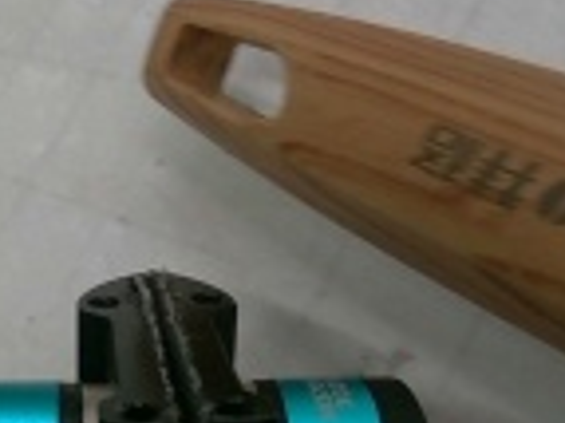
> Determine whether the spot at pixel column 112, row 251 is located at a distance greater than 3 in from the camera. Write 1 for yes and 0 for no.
1
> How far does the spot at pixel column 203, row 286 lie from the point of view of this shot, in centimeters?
Around 10 cm.
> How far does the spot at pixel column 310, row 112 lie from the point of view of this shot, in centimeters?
The camera is 10 cm from the spot at pixel column 310, row 112.
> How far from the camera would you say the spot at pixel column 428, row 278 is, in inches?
About 4 in.
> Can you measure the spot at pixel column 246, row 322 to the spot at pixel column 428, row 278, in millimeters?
approx 23 mm
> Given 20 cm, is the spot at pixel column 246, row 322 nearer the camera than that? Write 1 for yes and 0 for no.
1
